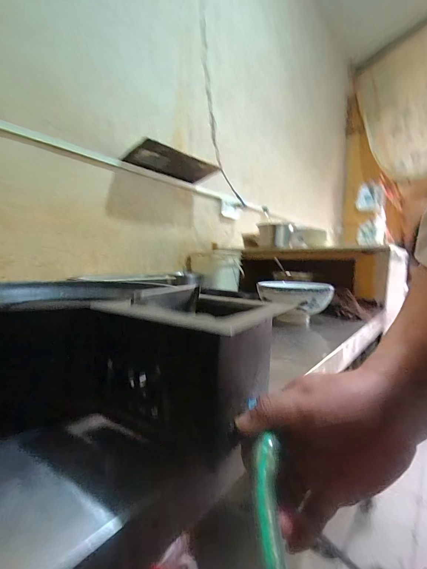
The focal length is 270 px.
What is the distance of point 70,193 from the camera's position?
896mm

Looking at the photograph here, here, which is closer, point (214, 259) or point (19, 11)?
point (19, 11)

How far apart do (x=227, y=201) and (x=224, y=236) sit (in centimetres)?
20.3

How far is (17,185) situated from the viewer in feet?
2.554

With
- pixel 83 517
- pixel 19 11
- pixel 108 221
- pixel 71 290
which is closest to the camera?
pixel 83 517

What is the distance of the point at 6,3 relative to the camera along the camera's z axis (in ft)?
2.060

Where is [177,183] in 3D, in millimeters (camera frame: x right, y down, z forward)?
(-154, -436, 1181)

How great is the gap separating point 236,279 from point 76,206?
694mm

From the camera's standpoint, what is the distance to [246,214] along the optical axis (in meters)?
1.533

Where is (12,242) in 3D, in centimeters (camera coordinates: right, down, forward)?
(-56.4, -11.7, 76.8)

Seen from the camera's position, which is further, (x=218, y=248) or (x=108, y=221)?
(x=218, y=248)

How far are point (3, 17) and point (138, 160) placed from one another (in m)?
0.456

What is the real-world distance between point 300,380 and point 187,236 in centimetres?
100.7

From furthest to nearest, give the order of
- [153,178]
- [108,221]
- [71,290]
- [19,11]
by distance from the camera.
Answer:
[153,178] → [108,221] → [19,11] → [71,290]

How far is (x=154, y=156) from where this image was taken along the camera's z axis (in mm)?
1002

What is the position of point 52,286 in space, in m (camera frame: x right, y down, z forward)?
(-0.297, 0.004, 0.504)

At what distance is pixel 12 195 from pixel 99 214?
250mm

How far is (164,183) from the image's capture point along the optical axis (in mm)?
1150

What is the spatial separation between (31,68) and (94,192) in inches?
14.06

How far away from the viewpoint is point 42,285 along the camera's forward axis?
0.496 metres

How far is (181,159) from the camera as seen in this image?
105.7cm

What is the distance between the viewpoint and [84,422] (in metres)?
0.263

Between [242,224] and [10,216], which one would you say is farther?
[242,224]
